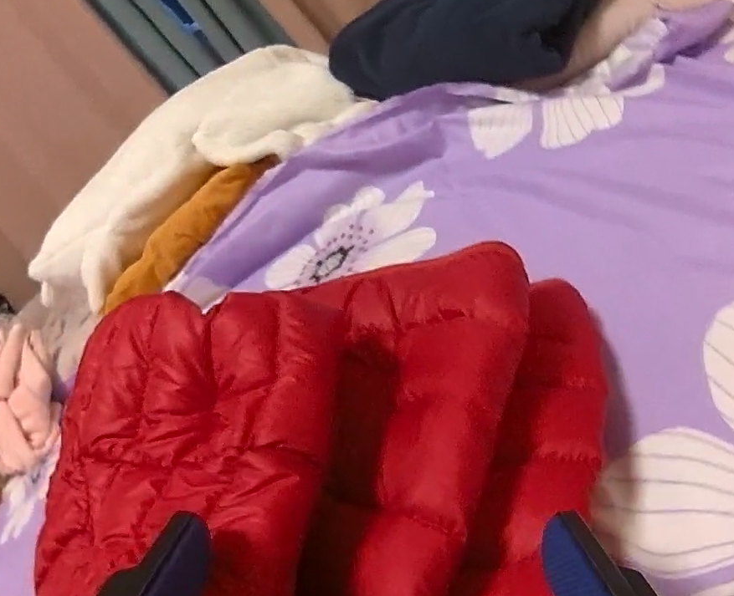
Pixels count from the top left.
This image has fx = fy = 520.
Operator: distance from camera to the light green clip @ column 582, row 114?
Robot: no light green clip in this image
